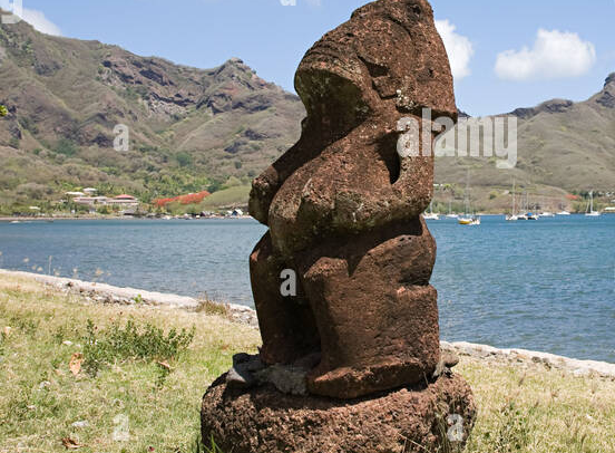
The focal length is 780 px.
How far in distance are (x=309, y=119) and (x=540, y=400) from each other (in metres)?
5.77

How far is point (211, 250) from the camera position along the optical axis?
6859 cm

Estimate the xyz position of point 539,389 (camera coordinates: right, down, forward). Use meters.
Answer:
(3.55, 2.51, 11.63)

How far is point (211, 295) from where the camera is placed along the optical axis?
32.7 m

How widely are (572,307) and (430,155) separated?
74.6ft

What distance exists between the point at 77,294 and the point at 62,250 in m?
44.9

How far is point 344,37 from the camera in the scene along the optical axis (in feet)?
22.4

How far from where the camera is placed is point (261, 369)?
706 cm

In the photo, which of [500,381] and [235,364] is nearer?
[235,364]

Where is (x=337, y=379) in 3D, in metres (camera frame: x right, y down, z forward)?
(0.26, 1.20, 6.24)

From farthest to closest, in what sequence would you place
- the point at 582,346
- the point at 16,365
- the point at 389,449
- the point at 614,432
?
the point at 582,346 → the point at 16,365 → the point at 614,432 → the point at 389,449

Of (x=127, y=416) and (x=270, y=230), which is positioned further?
(x=127, y=416)

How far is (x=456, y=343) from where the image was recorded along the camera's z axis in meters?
17.7

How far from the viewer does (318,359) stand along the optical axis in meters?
6.82

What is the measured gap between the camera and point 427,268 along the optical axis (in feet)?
22.2

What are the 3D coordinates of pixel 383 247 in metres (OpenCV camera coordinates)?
(0.64, 0.17, 6.45)

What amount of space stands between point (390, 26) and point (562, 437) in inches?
195

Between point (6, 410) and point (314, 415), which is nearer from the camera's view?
point (314, 415)

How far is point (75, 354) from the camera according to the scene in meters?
12.1

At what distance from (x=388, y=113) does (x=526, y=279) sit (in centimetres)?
3367

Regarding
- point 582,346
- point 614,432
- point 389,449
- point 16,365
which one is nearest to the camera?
point 389,449

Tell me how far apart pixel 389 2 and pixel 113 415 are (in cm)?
544

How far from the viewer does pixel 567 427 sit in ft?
29.7
